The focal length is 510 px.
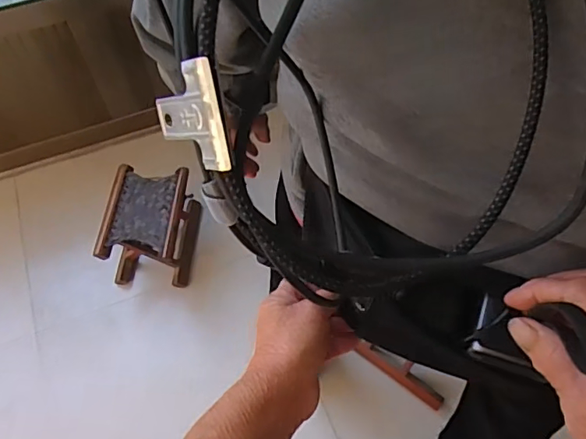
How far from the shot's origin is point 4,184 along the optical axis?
1.62 metres

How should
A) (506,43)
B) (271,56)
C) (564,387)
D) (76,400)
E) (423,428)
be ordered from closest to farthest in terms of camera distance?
1. (271,56)
2. (506,43)
3. (564,387)
4. (423,428)
5. (76,400)

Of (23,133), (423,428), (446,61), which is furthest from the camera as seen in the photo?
(23,133)

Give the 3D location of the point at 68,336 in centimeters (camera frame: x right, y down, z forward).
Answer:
(-60.2, 31.6, 137.0)

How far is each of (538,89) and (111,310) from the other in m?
1.36

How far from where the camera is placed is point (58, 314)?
4.524 feet

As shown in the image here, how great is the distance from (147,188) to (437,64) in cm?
119.8

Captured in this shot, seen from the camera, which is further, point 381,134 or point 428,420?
point 428,420

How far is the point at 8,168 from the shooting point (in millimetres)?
1677

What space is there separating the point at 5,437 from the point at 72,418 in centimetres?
16.5

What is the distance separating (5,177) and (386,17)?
5.615 feet

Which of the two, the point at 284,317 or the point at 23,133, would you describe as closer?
the point at 284,317

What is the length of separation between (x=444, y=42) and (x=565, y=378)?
17.9cm

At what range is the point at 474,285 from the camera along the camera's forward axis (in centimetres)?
35.3

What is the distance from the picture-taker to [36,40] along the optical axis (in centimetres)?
137.6

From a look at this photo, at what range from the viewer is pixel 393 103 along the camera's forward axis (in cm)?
26.4

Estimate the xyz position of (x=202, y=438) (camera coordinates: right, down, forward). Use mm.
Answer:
(-53, 130, 303)

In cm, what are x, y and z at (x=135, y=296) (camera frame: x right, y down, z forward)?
(-42.9, 21.0, 139.6)

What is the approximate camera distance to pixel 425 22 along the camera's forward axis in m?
0.22

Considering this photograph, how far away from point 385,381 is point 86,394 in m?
0.77

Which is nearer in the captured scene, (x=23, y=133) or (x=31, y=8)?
(x=31, y=8)

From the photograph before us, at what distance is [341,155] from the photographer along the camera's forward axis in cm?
33.8

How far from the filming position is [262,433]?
31.3 cm
